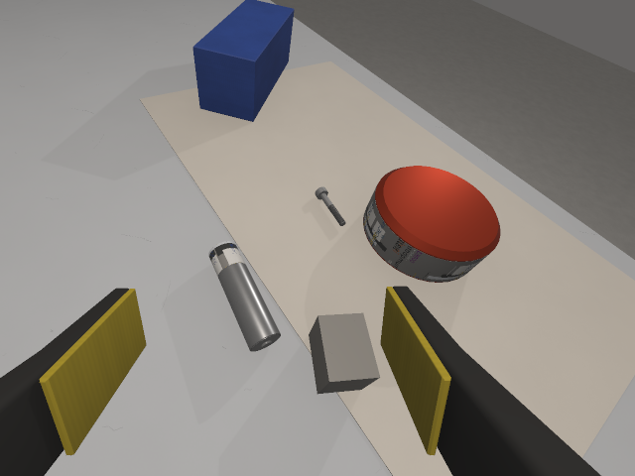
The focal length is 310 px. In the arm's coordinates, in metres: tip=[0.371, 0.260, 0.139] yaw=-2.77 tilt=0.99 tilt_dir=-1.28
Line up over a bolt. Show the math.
Bolt: at (331, 208)
Where the gripper would land if it went straight down: (254, 371)
Offset right in the image: about 0.050 m
Offset up in the image: about 0.116 m
Image right, in the arm's axes = (cos(yaw), sin(yaw)) = (cos(-2.77), sin(-2.77)) = (-0.932, -0.363)
Image up, in the arm's axes = (-sin(yaw), cos(yaw)) = (0.363, -0.932)
Move = offset right * image right + offset up * image up = 0.050 * (-0.932, -0.363) + 0.116 * (0.363, -0.932) = (-0.004, -0.126) m
New position = tip + move = (0.371, 0.260) + (-0.004, -0.126) = (0.367, 0.134) m
Length of the move = sqrt((-0.004)^2 + (-0.126)^2) = 0.126 m
Lined up to begin with (within 0.02 m)? 0.126 >= 0.02, so no
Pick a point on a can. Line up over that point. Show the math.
Can: at (430, 223)
Where the gripper would land if it went straight down: (254, 371)
Offset right in the image: about 0.104 m
Offset up in the image: about 0.082 m
Image right, in the arm's axes = (cos(yaw), sin(yaw)) = (cos(-2.77), sin(-2.77)) = (-0.932, -0.363)
Image up, in the arm's axes = (-sin(yaw), cos(yaw)) = (0.363, -0.932)
Move = offset right * image right + offset up * image up = 0.104 * (-0.932, -0.363) + 0.082 * (0.363, -0.932) = (-0.067, -0.114) m
New position = tip + move = (0.371, 0.260) + (-0.067, -0.114) = (0.304, 0.146) m
Length of the move = sqrt((-0.067)^2 + (-0.114)^2) = 0.132 m
Lined up to begin with (within 0.02 m)? 0.132 >= 0.02, so no
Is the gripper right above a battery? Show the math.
Battery: at (243, 297)
Where the gripper would land if it went straight down: (254, 371)
Offset right in the image: about -0.008 m
Offset up in the image: about 0.033 m
Image right, in the arm's axes = (cos(yaw), sin(yaw)) = (cos(-2.77), sin(-2.77)) = (-0.932, -0.363)
Image up, in the arm's axes = (-sin(yaw), cos(yaw)) = (0.363, -0.932)
Move = offset right * image right + offset up * image up = -0.008 * (-0.932, -0.363) + 0.033 * (0.363, -0.932) = (0.019, -0.028) m
New position = tip + move = (0.371, 0.260) + (0.019, -0.028) = (0.390, 0.232) m
Length of the move = sqrt(0.019^2 + (-0.028)^2) = 0.034 m
Lined up (within 0.02 m)? 0.034 >= 0.02, so no
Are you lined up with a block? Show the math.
Block: at (342, 353)
Where the gripper would land if it went straight down: (254, 371)
Offset right in the image: about 0.041 m
Offset up in the image: about 0.002 m
Image right, in the arm's axes = (cos(yaw), sin(yaw)) = (cos(-2.77), sin(-2.77)) = (-0.932, -0.363)
Image up, in the arm's axes = (-sin(yaw), cos(yaw)) = (0.363, -0.932)
Move = offset right * image right + offset up * image up = 0.041 * (-0.932, -0.363) + 0.002 * (0.363, -0.932) = (-0.037, -0.017) m
New position = tip + move = (0.371, 0.260) + (-0.037, -0.017) = (0.334, 0.243) m
Length of the move = sqrt((-0.037)^2 + (-0.017)^2) = 0.041 m
Lined up (within 0.02 m)? 0.041 >= 0.02, so no
